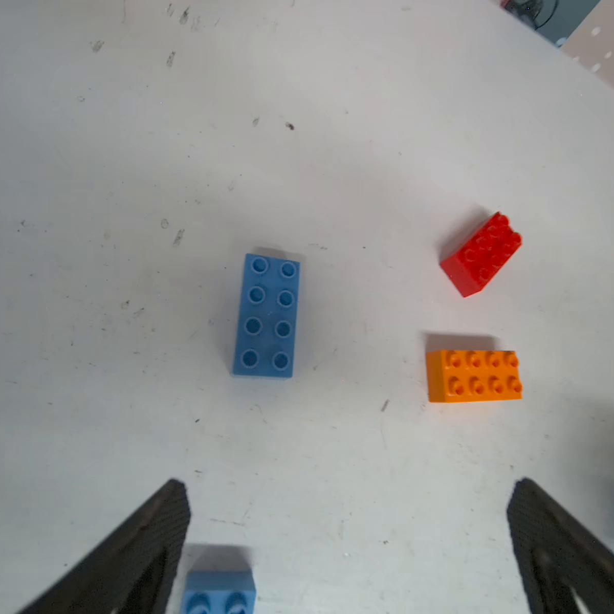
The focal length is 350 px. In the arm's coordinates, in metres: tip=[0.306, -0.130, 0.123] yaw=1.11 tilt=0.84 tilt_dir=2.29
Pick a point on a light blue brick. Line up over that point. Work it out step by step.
Light blue brick: pixel (217, 591)
Where the gripper would land: (271, 453)
Error right in the image ~ -0.024 m
Error up in the image ~ -0.051 m
Image right, in the arm's axes = (cos(yaw), sin(yaw)) = (cos(1.11), sin(1.11)) = (0.445, 0.896)
Image up, in the arm's axes = (-sin(yaw), cos(yaw)) = (-0.896, 0.445)
Move = error right * image right + error up * image up = -0.024 * (0.445, 0.896) + (-0.051) * (-0.896, 0.445) = (0.035, -0.044) m
Target = tip + move = (0.306, -0.130) + (0.035, -0.044) = (0.341, -0.174) m
Distance to move = sqrt(0.035**2 + (-0.044)**2) = 0.056 m
Lined up to begin with (within 0.02 m)? 0.056 >= 0.02, so no
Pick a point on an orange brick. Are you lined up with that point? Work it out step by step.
Orange brick: pixel (466, 376)
Where the gripper would land: (271, 453)
Error right in the image ~ 0.120 m
Error up in the image ~ 0.041 m
Image right, in the arm's axes = (cos(yaw), sin(yaw)) = (cos(1.11), sin(1.11)) = (0.445, 0.896)
Image up, in the arm's axes = (-sin(yaw), cos(yaw)) = (-0.896, 0.445)
Move = error right * image right + error up * image up = 0.120 * (0.445, 0.896) + 0.041 * (-0.896, 0.445) = (0.017, 0.126) m
Target = tip + move = (0.306, -0.130) + (0.017, 0.126) = (0.323, -0.004) m
Distance to move = sqrt(0.017**2 + 0.126**2) = 0.127 m
Lined up (within 0.02 m)? 0.127 >= 0.02, so no
